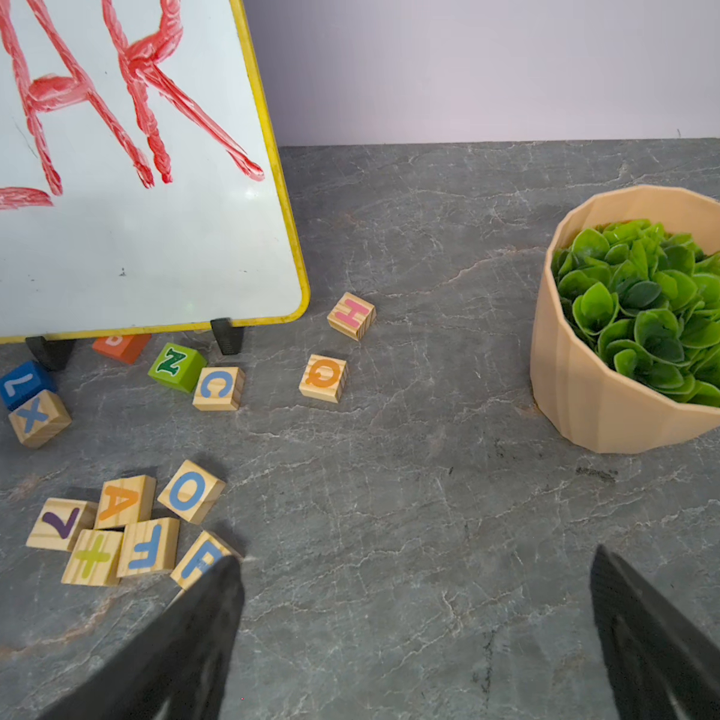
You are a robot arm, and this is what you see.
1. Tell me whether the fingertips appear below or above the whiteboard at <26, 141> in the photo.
Below
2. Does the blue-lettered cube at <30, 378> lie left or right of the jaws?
left
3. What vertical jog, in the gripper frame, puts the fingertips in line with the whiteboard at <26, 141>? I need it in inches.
up 3.3
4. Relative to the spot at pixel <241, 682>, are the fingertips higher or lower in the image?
Higher
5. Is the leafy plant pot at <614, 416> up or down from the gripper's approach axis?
down
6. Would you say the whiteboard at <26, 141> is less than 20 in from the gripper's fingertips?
Yep
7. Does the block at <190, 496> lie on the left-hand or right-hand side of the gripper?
left
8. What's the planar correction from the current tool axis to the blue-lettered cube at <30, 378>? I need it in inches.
left 12.3, down 3.0
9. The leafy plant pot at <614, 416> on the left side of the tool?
Nope
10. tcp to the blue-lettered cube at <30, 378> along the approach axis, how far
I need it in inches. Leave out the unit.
8.5
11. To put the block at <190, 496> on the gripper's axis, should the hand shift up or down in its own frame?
down
